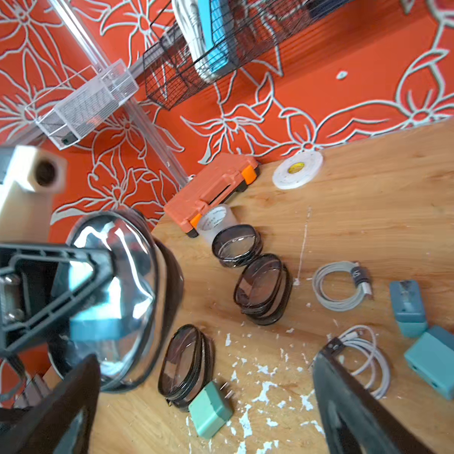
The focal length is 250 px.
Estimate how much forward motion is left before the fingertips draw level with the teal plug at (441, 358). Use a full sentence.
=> Along the tool axis, the teal plug at (441, 358) sits beyond the tool tip by 96 mm.
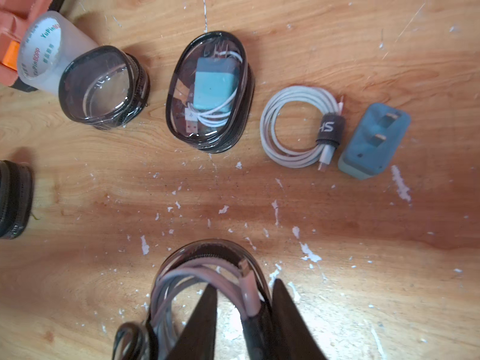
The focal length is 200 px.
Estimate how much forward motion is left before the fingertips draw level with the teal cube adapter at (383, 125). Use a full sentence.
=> Along the tool axis, the teal cube adapter at (383, 125) sits beyond the tool tip by 69 mm.
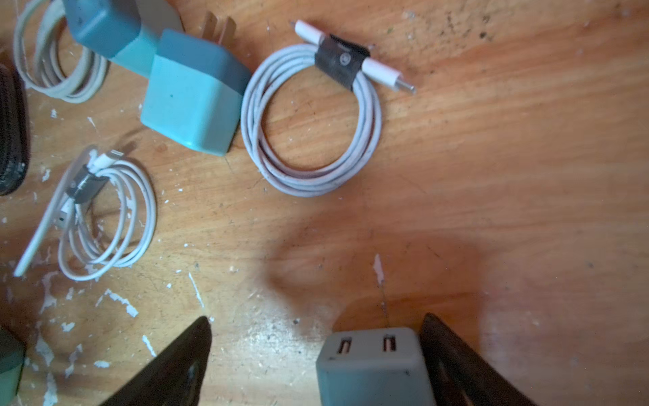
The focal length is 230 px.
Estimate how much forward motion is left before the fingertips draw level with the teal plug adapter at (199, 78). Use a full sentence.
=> Along the tool axis, the teal plug adapter at (199, 78) sits beyond the tool tip by 51 mm.
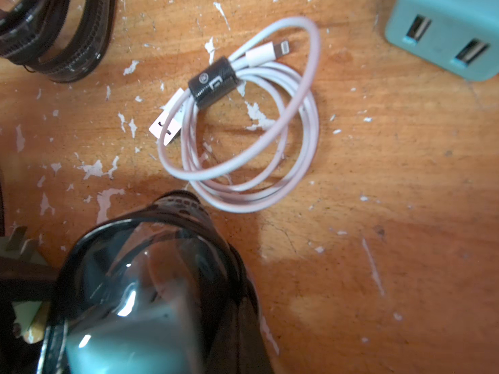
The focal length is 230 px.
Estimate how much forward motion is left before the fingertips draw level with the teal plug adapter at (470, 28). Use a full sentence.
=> Along the tool axis, the teal plug adapter at (470, 28) sits beyond the tool tip by 21 mm.
